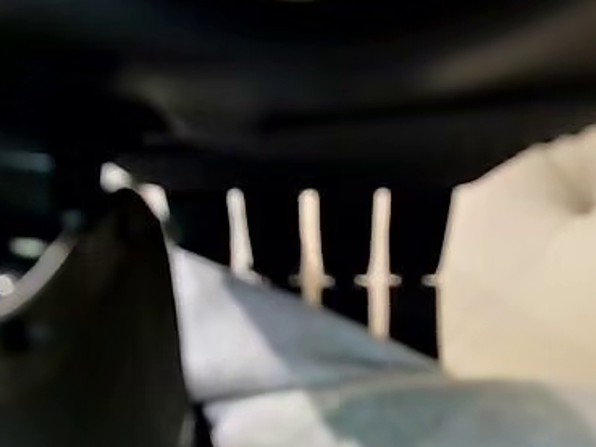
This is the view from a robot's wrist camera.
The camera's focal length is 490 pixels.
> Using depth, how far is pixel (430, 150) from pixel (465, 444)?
5.4 cm
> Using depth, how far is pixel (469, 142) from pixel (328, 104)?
2.1 cm
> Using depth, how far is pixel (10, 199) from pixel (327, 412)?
6.6 cm
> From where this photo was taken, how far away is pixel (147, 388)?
6.6 cm
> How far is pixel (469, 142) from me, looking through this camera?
6.5 cm
